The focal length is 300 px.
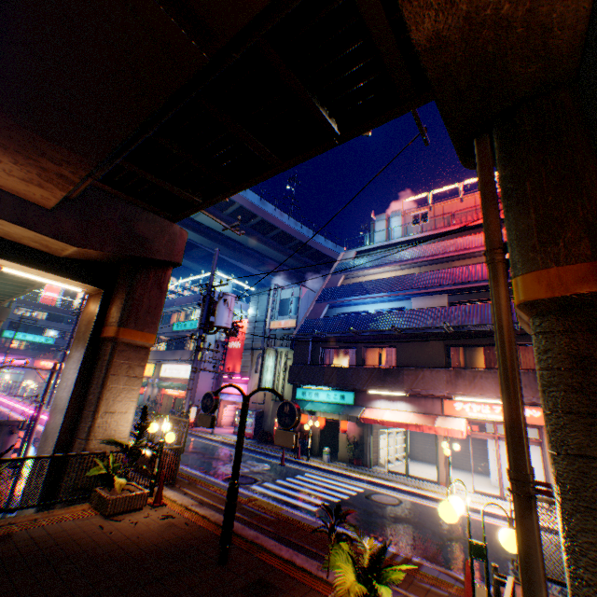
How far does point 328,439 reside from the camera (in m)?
21.6

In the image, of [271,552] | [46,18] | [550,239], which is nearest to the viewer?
[550,239]

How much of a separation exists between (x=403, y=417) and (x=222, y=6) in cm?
1690

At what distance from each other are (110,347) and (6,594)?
20.6ft

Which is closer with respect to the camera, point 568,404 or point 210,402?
point 568,404

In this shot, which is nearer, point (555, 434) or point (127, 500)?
point (555, 434)

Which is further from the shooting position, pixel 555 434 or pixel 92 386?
pixel 92 386

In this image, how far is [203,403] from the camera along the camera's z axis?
7727 millimetres

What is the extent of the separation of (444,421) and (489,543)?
590 cm

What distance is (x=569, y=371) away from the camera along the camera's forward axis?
2.98m

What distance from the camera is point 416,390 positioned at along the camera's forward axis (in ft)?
49.5

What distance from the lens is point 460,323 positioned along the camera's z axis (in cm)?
1505

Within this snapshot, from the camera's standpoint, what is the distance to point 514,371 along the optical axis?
3521 millimetres

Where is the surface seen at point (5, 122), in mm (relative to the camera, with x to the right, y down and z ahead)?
(-5524, -3311, 5621)

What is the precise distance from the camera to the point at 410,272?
22.8 meters

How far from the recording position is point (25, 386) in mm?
55531

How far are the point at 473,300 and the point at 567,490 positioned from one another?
16939 millimetres

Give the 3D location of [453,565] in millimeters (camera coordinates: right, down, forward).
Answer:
(3935, 6771, 7562)

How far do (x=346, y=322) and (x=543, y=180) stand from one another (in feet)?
53.2

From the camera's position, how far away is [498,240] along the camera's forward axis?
405 centimetres

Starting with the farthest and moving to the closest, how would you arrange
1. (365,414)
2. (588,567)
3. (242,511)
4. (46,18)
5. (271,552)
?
(365,414) → (242,511) → (271,552) → (46,18) → (588,567)

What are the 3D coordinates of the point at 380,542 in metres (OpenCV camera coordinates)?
(2.30, 6.89, 8.43)

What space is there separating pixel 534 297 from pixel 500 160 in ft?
6.64
